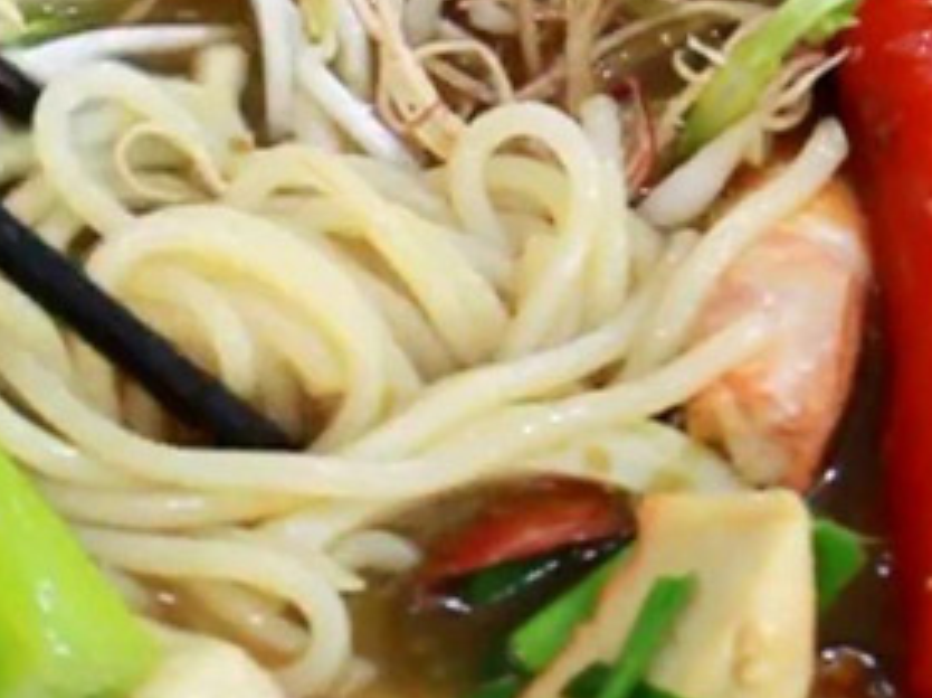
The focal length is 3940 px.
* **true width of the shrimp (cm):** 1.7
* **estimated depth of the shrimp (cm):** 42.1
